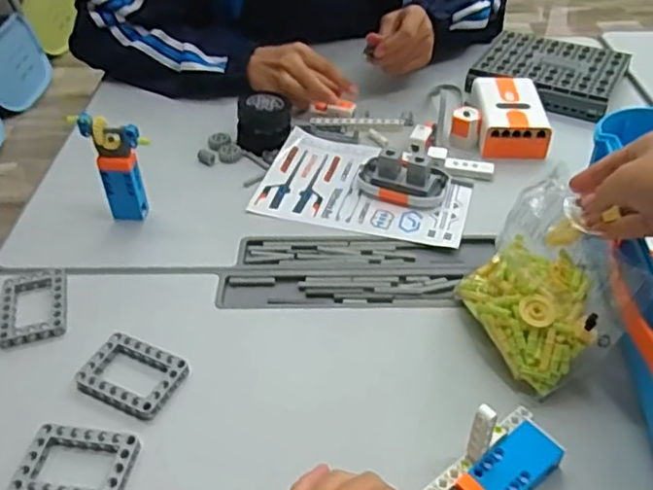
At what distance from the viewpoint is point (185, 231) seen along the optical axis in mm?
594

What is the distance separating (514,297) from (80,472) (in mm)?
322

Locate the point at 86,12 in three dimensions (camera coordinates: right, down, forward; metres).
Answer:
(-0.291, -0.283, 0.757)

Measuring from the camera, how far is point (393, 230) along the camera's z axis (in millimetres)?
587

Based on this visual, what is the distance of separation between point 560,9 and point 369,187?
2279 millimetres

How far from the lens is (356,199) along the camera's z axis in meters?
0.62

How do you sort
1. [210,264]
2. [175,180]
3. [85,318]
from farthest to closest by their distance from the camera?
[175,180], [210,264], [85,318]

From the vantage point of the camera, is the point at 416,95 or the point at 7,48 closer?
the point at 416,95

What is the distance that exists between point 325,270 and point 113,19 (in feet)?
1.48

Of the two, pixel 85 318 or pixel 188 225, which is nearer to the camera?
pixel 85 318

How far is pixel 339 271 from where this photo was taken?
548 millimetres

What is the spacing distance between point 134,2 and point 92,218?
313 millimetres

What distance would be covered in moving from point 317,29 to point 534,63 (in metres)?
0.31

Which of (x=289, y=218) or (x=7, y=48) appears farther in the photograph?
(x=7, y=48)

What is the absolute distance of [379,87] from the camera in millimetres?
812

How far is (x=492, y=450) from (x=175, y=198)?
388 mm

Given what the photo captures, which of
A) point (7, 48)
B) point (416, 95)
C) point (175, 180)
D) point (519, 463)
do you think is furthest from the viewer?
point (7, 48)

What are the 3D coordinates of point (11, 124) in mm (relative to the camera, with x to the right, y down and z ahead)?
(-917, -349, 1809)

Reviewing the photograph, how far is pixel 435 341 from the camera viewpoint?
48.4 centimetres

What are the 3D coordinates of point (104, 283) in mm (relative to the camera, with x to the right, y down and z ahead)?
(-190, 33, 533)

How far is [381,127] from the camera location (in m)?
0.70

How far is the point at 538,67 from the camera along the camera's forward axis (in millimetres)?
758

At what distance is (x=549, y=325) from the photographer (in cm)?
43.2
